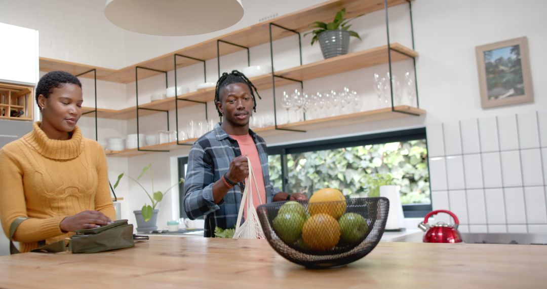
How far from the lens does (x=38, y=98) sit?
1.76 meters

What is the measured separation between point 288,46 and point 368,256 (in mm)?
2789

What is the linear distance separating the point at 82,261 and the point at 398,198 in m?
2.20

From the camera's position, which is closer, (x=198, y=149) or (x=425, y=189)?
(x=198, y=149)

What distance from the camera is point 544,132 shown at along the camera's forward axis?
2590mm

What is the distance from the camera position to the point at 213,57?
4160mm

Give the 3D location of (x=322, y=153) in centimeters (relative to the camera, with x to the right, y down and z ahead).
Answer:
(36, 6, 359)

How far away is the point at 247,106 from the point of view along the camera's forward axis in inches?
81.6

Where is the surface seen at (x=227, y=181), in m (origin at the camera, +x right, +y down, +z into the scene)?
(-0.16, 0.13, 1.69)

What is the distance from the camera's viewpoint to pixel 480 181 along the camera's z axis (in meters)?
2.78

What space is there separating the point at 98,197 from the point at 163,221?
2704 mm

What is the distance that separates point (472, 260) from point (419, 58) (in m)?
2.35

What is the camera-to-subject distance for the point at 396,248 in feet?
3.63

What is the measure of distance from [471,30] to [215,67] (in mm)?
2076

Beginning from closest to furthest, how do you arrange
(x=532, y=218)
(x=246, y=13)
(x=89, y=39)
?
1. (x=532, y=218)
2. (x=246, y=13)
3. (x=89, y=39)

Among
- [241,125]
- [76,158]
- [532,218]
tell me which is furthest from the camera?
[532,218]

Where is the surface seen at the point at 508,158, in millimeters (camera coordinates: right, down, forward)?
(1274, 78, 2689)

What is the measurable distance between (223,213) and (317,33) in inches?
64.9

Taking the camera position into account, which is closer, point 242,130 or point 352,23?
point 242,130

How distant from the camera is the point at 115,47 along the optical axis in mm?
4902

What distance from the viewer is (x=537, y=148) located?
2615mm

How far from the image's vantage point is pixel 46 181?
160 centimetres

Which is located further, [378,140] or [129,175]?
[129,175]
